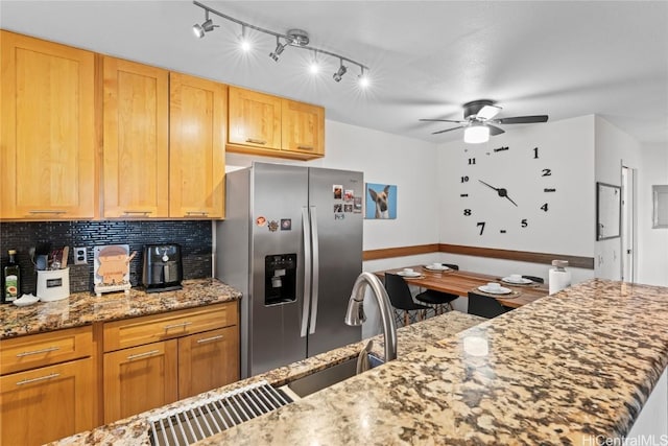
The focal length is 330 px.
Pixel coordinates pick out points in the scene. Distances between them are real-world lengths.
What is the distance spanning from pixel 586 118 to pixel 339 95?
247 centimetres

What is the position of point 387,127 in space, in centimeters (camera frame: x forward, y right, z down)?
(374, 60, -107)

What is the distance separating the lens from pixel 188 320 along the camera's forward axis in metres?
2.12

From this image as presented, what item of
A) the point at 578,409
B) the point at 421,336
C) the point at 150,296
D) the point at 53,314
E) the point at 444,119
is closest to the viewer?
the point at 578,409

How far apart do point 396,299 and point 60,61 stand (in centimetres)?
311

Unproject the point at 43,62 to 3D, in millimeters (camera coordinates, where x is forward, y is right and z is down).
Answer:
(1870, -1628, -900)

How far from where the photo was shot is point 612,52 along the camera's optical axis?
2006mm

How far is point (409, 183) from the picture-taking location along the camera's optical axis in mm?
4254

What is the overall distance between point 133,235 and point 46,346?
922mm

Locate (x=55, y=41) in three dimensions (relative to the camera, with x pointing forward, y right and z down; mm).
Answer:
(1892, -1576, -1029)

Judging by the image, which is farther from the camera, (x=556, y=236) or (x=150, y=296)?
(x=556, y=236)

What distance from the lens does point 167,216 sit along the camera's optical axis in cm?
228

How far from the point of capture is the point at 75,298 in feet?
6.97

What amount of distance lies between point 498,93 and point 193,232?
2676mm

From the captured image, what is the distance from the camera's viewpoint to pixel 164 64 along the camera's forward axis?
2178mm

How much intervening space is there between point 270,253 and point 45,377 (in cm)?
132

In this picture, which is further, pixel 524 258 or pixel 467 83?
pixel 524 258

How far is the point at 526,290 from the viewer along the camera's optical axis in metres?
2.94

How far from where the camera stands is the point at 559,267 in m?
1.69

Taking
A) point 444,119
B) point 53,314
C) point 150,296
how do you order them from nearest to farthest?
point 53,314
point 150,296
point 444,119

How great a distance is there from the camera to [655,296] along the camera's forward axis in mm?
1278

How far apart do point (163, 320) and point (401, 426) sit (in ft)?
6.22

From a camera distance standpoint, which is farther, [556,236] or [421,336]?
[556,236]
